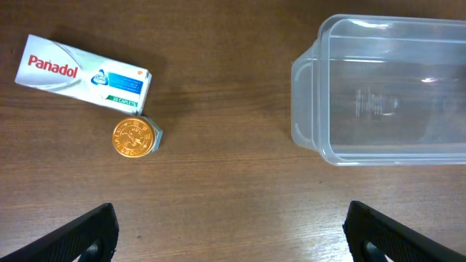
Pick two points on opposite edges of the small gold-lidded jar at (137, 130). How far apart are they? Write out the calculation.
True size ≈ 3.8 cm
Endpoints: (137, 117), (137, 156)
Apparent size = 156 - 117 = 39 px
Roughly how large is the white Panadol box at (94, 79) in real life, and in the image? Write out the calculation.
True size ≈ 12.4 cm
Endpoints: (22, 58), (145, 95)
Apparent size = √((145 - 22)² + (95 - 58)²) = 128 px
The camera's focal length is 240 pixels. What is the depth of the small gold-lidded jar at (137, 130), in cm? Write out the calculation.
Distance = focal length × true size / apparent size = 240 × 3.8 / 39 = 23.4 cm
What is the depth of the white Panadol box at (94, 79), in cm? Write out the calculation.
Distance = focal length × true size / apparent size = 240 × 12.4 / 128 = 23.2 cm
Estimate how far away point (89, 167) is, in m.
0.270
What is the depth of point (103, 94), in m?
0.244
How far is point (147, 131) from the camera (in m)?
0.228
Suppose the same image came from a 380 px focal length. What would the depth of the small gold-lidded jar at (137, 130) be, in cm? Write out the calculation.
Distance = focal length × true size / apparent size = 380 × 3.8 / 39 = 37.0 cm
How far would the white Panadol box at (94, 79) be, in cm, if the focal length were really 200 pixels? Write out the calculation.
Distance = focal length × true size / apparent size = 200 × 12.4 / 128 = 19.4 cm
